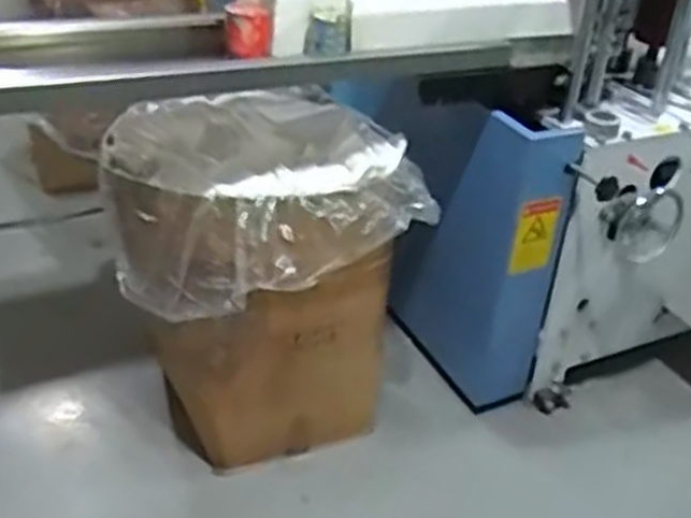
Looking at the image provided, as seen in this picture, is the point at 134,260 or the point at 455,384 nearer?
the point at 134,260

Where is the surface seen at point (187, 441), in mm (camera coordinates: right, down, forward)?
(-365, 421, 1976)

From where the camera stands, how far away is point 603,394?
2.17 metres

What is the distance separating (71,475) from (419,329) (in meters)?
0.87

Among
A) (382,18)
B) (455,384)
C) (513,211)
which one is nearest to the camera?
(382,18)

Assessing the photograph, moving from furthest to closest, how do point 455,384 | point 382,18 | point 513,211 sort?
point 455,384 > point 513,211 > point 382,18

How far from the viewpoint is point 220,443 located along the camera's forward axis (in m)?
1.92

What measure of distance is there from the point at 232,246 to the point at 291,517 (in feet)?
1.89

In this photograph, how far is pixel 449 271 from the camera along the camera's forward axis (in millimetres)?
1997

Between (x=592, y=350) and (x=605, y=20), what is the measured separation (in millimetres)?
806

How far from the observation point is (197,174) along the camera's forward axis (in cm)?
173.0

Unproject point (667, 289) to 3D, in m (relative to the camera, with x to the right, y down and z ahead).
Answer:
(0.830, 0.079, 2.136)

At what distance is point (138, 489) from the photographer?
1818 millimetres

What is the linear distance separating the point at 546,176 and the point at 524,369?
1.764 feet

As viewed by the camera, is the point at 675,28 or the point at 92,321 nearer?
the point at 675,28

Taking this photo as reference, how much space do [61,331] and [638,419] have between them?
149.5 cm

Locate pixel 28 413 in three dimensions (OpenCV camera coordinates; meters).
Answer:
(-0.746, 0.363, 2.033)

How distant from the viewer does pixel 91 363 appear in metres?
2.15

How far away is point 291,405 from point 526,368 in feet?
1.92

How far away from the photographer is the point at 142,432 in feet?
6.46

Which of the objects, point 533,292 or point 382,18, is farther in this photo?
point 533,292

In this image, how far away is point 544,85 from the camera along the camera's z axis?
1.86m

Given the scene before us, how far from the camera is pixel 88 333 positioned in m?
2.22
